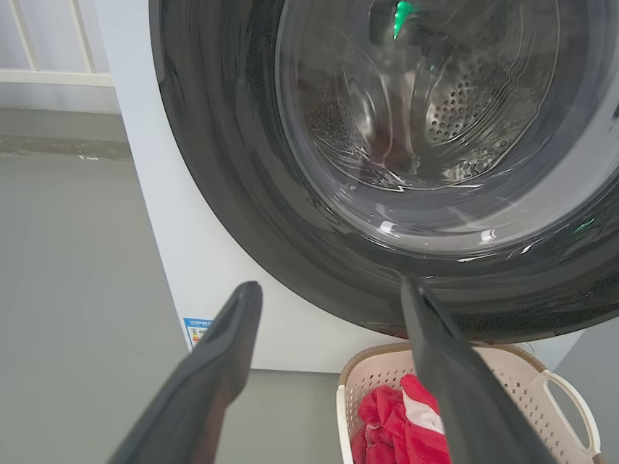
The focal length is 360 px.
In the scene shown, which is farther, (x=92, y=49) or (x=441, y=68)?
(x=92, y=49)

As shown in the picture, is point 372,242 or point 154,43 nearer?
point 154,43

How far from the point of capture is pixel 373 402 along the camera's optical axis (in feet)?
1.462

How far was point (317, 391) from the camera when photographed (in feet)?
1.820

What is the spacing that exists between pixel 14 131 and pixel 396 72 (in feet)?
3.918

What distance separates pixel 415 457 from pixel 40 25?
1.236m

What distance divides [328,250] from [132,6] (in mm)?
259

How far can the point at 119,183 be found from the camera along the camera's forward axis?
1.053 metres

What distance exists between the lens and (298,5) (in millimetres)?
274

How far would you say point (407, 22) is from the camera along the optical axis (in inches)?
11.37

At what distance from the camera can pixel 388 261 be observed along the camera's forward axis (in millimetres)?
367

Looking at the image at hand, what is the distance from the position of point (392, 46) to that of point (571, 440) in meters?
0.473

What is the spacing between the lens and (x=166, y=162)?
1.142 ft

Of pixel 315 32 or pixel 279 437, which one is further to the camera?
pixel 279 437

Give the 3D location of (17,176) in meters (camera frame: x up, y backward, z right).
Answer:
(0.161, -1.067, -0.838)

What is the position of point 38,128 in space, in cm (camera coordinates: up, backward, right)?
(30.2, -107.5, -79.0)

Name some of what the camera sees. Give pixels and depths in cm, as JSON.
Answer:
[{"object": "door", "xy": [227, 156], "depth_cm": 31.5}]

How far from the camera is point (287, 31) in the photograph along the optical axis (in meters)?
0.284
